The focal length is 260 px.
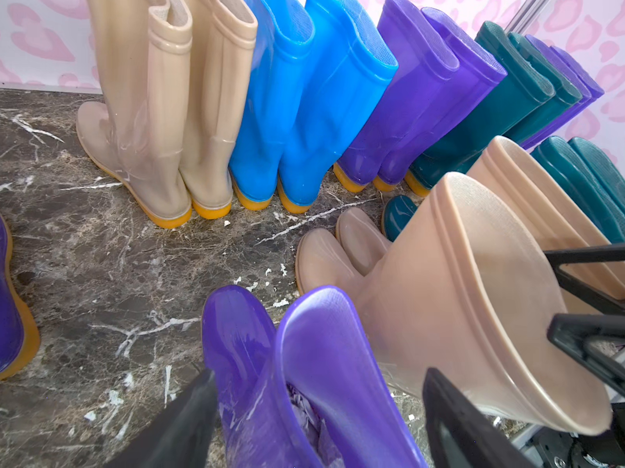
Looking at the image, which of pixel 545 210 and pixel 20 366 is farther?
pixel 20 366

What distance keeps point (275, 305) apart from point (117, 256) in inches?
8.69

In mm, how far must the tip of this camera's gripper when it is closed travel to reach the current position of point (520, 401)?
126

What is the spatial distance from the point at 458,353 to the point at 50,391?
39.0cm

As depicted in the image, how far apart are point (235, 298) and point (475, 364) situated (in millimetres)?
264

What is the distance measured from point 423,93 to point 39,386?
54.4cm

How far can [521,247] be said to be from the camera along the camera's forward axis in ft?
0.650

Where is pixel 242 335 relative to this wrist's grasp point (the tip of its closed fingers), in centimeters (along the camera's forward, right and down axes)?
(21.1, -8.3, 6.0)

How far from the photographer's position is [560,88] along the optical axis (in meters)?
0.407

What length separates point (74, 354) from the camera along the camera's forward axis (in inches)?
11.71

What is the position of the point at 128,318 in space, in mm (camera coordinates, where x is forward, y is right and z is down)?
(328, -226, 98)

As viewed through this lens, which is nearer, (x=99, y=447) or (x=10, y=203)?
(x=99, y=447)

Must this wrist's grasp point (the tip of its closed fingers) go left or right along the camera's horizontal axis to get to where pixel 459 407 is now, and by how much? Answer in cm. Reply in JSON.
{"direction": "right", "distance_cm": 3.9}

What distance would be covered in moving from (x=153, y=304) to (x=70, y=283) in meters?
0.099

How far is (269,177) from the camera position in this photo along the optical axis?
40.2cm

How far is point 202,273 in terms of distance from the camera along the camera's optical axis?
0.379m

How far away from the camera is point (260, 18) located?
0.239 metres

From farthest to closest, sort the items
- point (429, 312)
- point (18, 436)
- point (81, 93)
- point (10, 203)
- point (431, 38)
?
1. point (81, 93)
2. point (10, 203)
3. point (431, 38)
4. point (18, 436)
5. point (429, 312)

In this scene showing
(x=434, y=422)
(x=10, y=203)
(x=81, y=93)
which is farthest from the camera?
(x=81, y=93)

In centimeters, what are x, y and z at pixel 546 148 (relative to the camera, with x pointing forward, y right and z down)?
(27.6, 25.2, -8.7)

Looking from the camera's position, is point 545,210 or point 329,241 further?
point 329,241

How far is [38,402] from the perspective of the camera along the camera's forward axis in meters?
0.272

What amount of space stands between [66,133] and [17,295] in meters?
0.261

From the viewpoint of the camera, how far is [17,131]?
15.97 inches

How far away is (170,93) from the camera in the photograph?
0.725 feet

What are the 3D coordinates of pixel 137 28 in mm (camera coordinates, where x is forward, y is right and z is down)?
(242, -159, -176)

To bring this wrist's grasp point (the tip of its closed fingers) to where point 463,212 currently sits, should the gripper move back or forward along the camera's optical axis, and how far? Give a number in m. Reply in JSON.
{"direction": "forward", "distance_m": 0.105}
